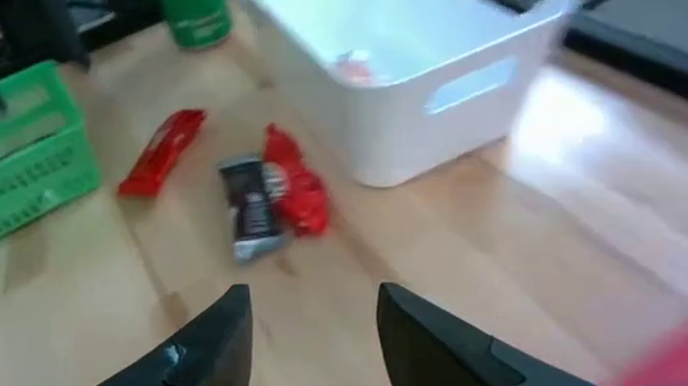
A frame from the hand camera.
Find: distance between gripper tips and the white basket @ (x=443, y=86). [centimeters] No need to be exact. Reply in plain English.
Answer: The distance from the fingertips to the white basket @ (x=443, y=86) is 16 centimeters.
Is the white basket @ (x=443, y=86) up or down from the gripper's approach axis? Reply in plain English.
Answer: For pointing at the white basket @ (x=443, y=86), the required vertical shift in the gripper's own frame is up.
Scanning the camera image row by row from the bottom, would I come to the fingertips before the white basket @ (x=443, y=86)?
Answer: Yes.
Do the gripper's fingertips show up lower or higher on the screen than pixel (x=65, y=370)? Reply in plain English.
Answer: The gripper's fingertips are higher in the image.
